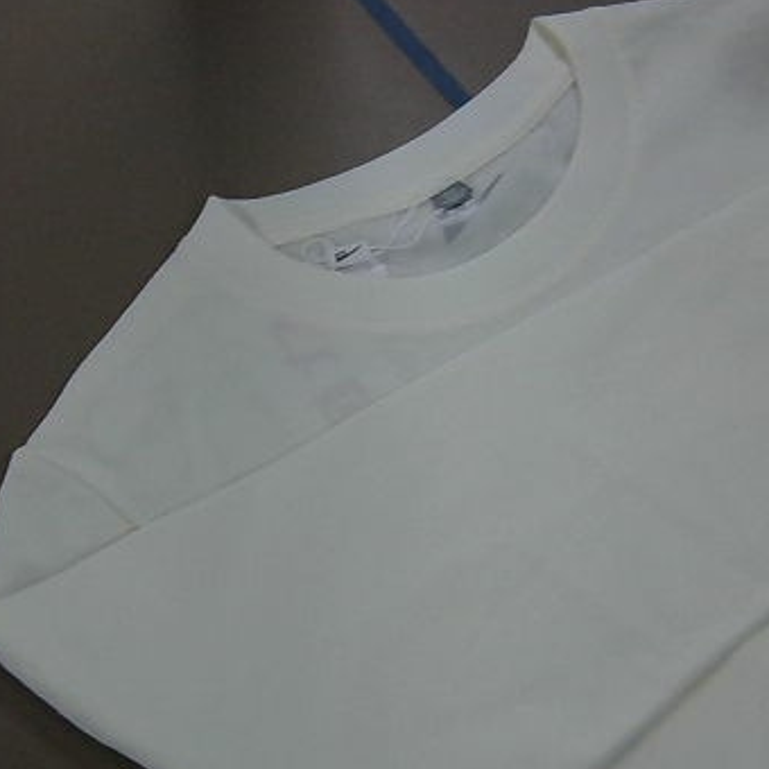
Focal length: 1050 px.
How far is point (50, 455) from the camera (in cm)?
39.3
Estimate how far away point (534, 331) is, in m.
0.40
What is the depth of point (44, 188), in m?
0.44
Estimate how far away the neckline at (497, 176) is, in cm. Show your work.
True size ≈ 17.5 cm
Edge pixels: (266, 304), (627, 106)
Size in the image = √((627 − 266)² + (304 − 106)²) = 412 px
Distance = focal length × true size / size in the image = 1050 × 17.5 / 412 = 44.6 cm
